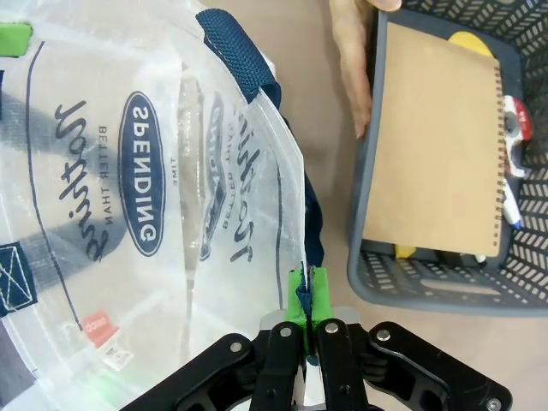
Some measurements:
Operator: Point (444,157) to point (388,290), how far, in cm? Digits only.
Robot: 14.9
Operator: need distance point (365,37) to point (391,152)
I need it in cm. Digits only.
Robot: 10.9
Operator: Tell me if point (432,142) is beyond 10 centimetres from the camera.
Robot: yes
